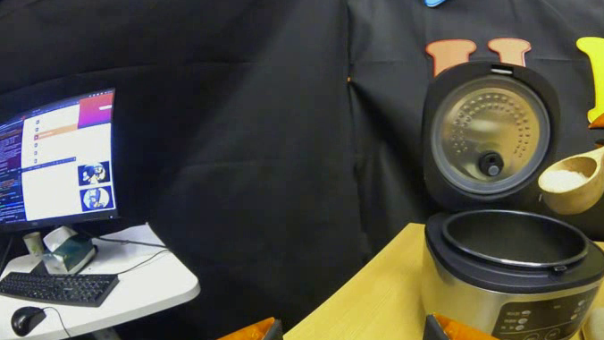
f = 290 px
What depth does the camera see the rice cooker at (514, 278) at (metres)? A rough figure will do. I'd say 0.18 m.
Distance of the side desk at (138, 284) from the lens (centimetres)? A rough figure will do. The side desk at (138, 284) sits about 42 cm away.
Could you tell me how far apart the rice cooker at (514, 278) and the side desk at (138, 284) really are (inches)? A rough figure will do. Straight line: 22 in.
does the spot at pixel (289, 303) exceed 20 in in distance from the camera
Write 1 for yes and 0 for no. 1
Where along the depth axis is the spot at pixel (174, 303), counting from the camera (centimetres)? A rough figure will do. Somewhere near 38 cm.
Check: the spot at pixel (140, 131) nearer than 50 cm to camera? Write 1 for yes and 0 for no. 0
